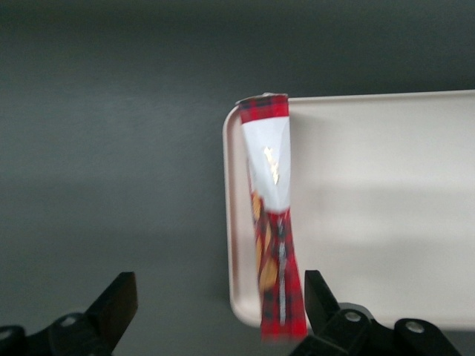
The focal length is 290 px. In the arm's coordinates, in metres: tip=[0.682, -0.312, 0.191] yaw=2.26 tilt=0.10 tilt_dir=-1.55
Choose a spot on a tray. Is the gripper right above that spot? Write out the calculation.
Tray: at (383, 190)
Spot straight below the gripper: (240, 211)
Offset right in the image ≈ 0.160 m
Offset up in the image ≈ 0.023 m
Image right, in the arm's axes = (cos(yaw), sin(yaw)) = (cos(2.26), sin(2.26)) = (-0.636, 0.772)
Image up, in the arm's axes = (-sin(yaw), cos(yaw)) = (-0.772, -0.636)
Move = offset right · image right + offset up · image up = 0.160 · (-0.636, 0.772) + 0.023 · (-0.772, -0.636) = (-0.120, 0.109) m
Goal = tip + move = (0.682, -0.312) + (-0.120, 0.109) = (0.562, -0.203) m
Distance to move = √((-0.120)² + 0.109²) = 0.162 m
Lined up (within 0.02 m)? 0.162 ≥ 0.02, so no
